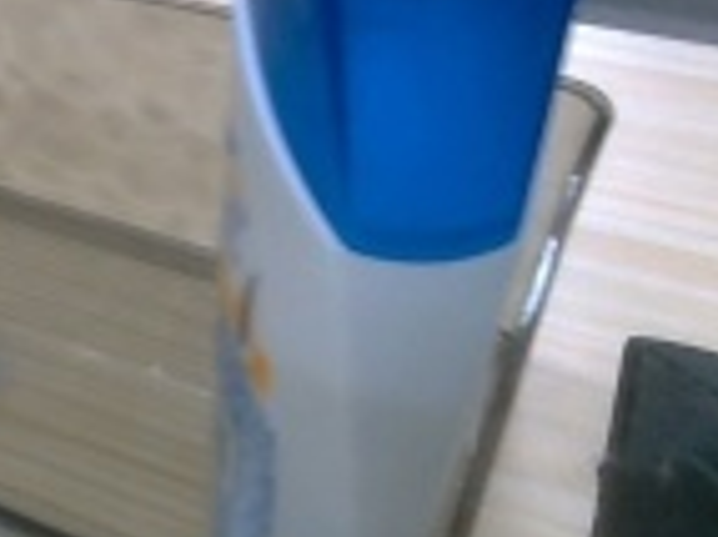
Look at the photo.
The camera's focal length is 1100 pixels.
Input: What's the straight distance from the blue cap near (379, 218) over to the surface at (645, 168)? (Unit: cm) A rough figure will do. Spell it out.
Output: Twenty-seven centimetres
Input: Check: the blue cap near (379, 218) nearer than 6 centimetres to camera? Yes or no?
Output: No
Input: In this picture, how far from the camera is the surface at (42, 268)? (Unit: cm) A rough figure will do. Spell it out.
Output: Thirty-one centimetres
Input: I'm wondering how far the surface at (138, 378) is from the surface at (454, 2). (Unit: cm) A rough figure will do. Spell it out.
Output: Nineteen centimetres
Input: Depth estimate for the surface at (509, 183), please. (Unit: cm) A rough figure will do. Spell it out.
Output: Twelve centimetres
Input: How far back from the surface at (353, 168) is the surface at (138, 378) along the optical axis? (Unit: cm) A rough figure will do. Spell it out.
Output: Sixteen centimetres
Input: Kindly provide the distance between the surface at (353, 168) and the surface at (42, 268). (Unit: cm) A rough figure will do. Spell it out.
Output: Twenty-one centimetres
